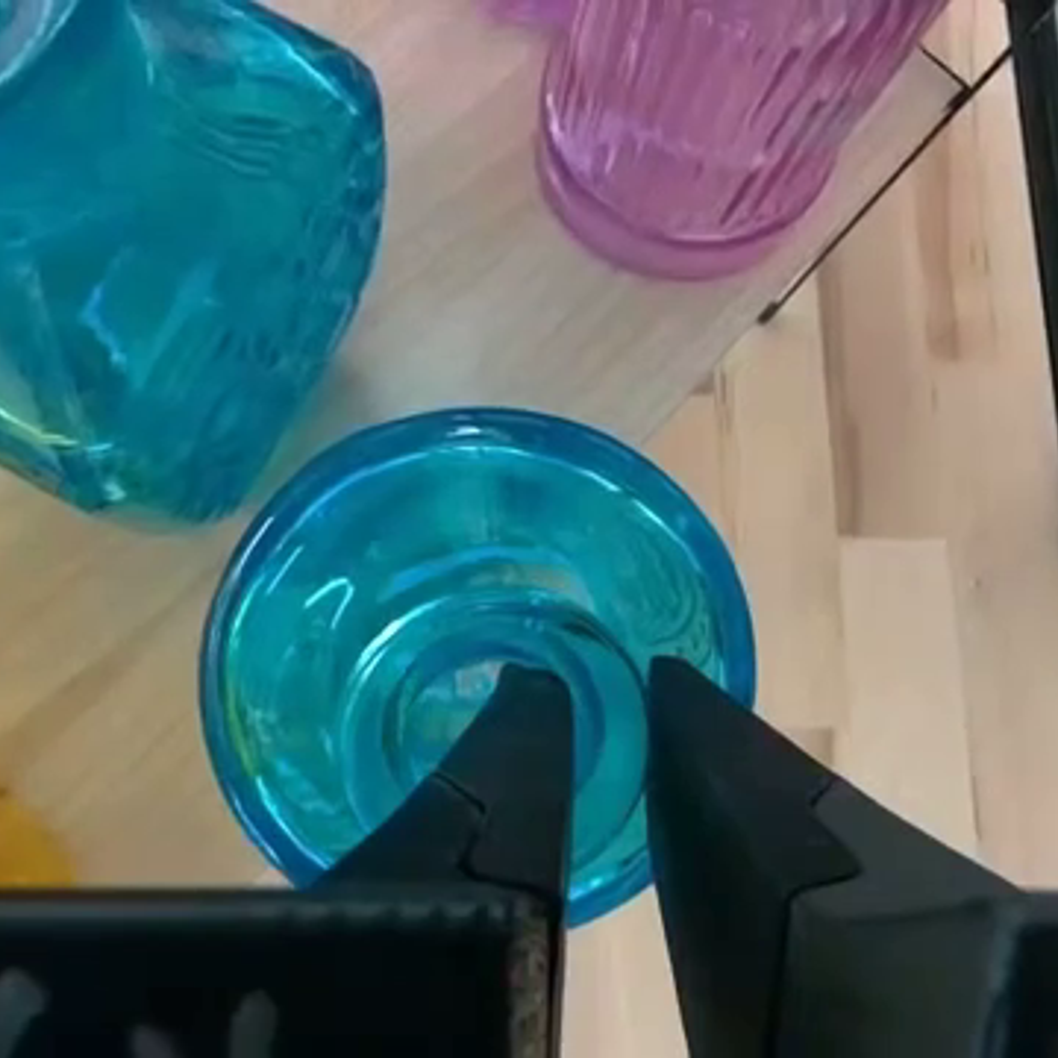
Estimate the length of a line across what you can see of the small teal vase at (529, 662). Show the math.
Real size ≈ 6.7 cm
Edges: (209, 618), (753, 694)
Apparent size = √((753 - 209)² + (694 - 618)²) = 549 px
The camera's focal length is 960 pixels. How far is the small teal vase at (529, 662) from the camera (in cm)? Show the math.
Depth = focal length · real size / apparent size = 960 · 6.7 / 549 = 11.7 cm
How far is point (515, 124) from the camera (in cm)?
21.7
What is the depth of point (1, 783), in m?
0.185
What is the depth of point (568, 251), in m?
0.215
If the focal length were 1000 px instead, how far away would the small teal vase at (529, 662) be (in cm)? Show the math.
Depth = focal length · real size / apparent size = 1000 · 6.7 / 549 = 12.2 cm
